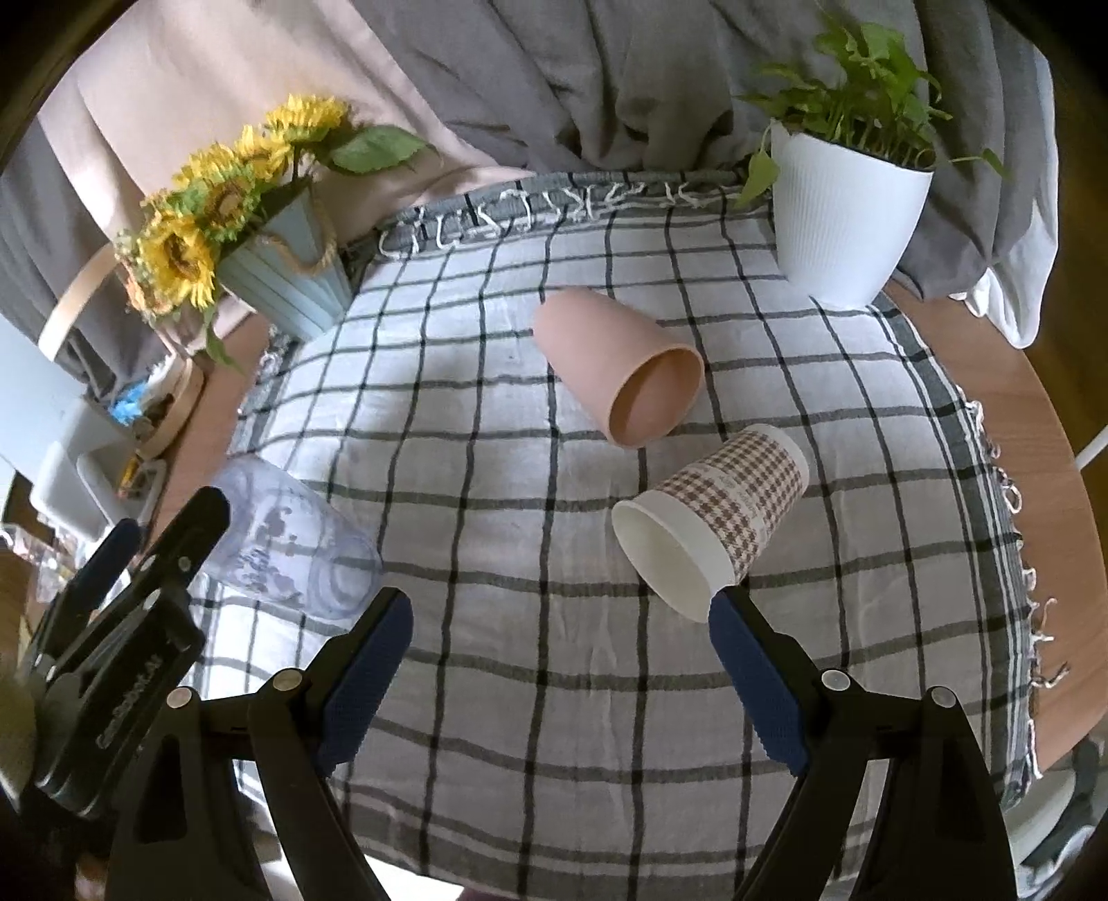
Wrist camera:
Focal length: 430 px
**Does a band rising from the image's bottom edge touch the potted plant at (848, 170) before it touches the white checked paper cup at (694, 533)?**
No

**From the camera's view, does putting your hand on the right side of the pink cup at (586, 339) and pushing move the pink cup at (586, 339) toward the potted plant?**
No

